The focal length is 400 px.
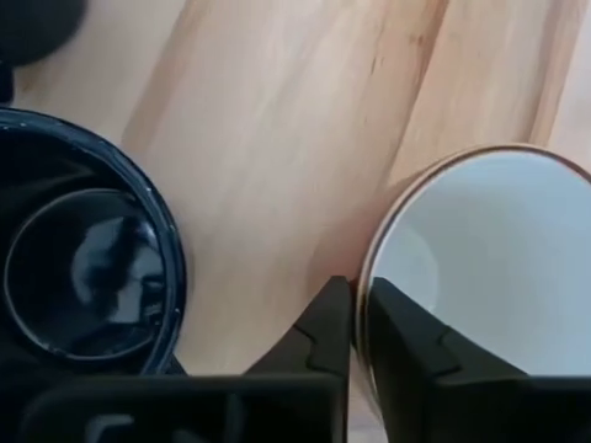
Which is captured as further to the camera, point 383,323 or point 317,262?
point 317,262

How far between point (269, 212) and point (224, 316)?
5.9cm

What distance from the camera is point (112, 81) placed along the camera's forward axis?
21.2 centimetres

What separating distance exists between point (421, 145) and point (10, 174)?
197mm

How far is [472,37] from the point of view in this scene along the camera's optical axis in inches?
9.52

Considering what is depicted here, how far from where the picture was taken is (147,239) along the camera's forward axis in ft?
0.669

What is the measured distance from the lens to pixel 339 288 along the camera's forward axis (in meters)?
0.096

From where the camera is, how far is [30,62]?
0.205 m

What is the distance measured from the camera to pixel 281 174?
22.0 cm

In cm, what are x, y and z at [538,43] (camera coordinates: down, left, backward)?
(-11.7, -16.0, -24.8)

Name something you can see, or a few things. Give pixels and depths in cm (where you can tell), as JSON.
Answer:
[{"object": "small clear glass", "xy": [85, 273]}, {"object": "dark navy mug", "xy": [53, 263], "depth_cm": 19.9}]

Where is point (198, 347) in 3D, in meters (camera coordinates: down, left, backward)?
(0.065, 0.049, -0.209)

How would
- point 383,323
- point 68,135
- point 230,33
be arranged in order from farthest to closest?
1. point 230,33
2. point 68,135
3. point 383,323

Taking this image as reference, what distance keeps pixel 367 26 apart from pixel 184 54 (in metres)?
0.106

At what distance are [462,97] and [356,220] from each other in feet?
0.338

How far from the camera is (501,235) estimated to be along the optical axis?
136mm

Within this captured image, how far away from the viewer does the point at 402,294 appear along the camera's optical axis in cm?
9.2

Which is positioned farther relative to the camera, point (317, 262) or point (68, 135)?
point (317, 262)
